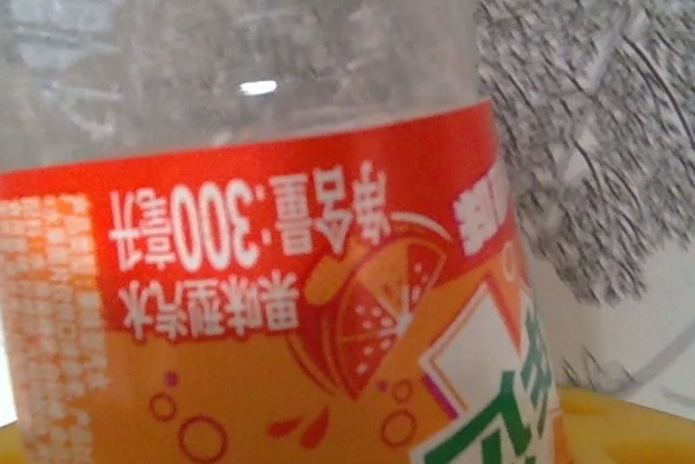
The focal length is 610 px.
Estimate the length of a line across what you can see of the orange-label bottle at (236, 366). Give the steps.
Physical span ≈ 4.6 cm
Edge pixels: (16, 398), (537, 323)
Span in the image = √((537 − 16)² + (398 − 323)²) = 526 px
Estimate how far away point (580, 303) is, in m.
0.10
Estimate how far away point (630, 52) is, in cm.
10.0
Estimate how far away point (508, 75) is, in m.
0.10
